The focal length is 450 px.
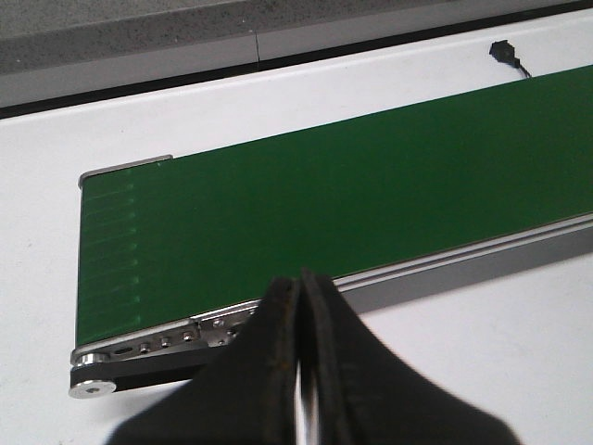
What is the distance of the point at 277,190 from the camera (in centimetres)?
36.4

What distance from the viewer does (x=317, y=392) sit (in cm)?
8.5

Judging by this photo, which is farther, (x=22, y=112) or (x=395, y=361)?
(x=22, y=112)

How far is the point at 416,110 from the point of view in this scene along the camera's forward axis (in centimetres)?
40.9

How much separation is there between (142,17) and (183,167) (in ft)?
0.647

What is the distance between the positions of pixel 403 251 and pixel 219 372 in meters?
0.267

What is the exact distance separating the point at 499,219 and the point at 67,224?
0.385 meters

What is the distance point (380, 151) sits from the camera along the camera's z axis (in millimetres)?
382

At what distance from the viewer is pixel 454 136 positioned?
1.270 feet

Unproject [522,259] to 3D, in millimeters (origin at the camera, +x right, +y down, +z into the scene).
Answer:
(177, 45, 361)

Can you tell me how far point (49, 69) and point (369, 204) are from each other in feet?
1.287

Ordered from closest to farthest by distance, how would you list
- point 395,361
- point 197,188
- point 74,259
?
point 395,361 → point 197,188 → point 74,259

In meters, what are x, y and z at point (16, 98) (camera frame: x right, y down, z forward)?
(-0.324, -0.119, 0.529)

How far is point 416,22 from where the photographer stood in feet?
1.859

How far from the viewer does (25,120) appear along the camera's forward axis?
0.531 m

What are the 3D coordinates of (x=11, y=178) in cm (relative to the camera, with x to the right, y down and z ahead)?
(-29.9, -2.5, 47.9)

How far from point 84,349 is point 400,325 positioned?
0.750 feet

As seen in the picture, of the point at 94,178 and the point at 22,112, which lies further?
the point at 22,112

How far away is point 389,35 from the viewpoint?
574 mm

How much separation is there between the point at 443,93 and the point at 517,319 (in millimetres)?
270

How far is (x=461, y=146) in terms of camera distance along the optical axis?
0.380 meters

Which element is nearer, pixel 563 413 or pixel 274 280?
pixel 274 280

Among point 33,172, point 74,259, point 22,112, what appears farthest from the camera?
point 22,112
